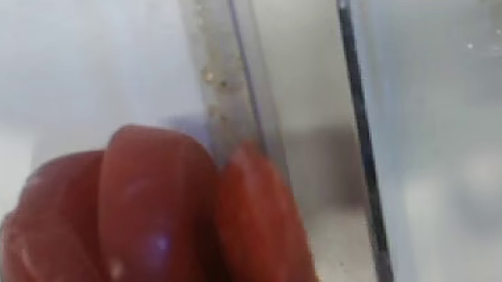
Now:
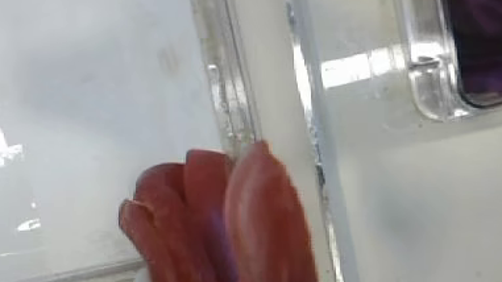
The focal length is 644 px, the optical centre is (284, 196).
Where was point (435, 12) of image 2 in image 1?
out of view
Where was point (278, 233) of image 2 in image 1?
moved
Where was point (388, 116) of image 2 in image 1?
[485, 47]
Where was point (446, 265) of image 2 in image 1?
out of view
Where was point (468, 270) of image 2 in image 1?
out of view
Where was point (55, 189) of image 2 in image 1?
out of view
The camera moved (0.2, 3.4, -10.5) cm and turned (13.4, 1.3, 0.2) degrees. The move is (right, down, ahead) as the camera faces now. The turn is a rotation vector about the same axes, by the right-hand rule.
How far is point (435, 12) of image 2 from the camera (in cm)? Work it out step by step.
In image 1: out of view, so can't triangulate
Depth ≈ 21.4 cm
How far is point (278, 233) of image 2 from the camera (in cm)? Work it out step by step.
In image 1: it moved, so can't triangulate
Depth ≈ 10.7 cm
